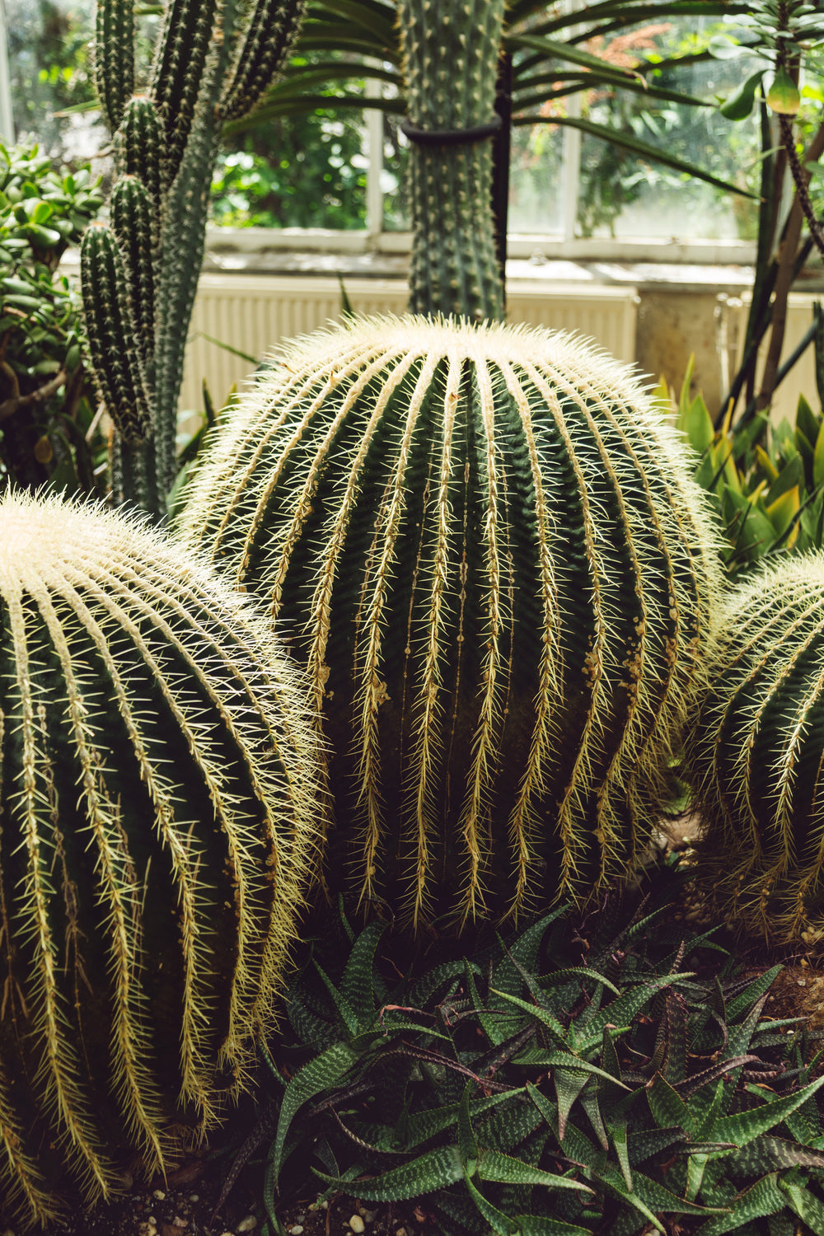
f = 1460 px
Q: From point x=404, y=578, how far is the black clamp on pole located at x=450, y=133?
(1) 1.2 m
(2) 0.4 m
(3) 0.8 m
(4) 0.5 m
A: 3
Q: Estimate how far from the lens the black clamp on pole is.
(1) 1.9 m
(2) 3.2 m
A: 1
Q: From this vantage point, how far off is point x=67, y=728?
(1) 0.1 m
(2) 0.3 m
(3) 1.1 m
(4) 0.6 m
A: 3
